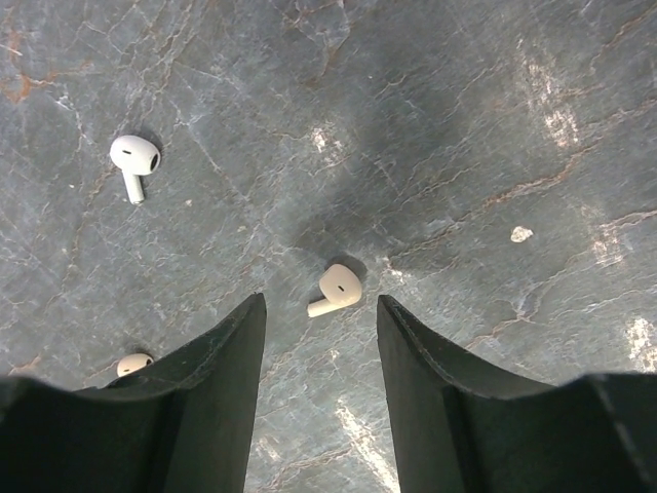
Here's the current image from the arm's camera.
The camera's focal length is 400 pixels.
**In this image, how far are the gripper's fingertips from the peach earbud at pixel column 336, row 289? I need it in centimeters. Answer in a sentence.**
The separation between the fingertips and the peach earbud at pixel column 336, row 289 measures 1.6 centimeters.

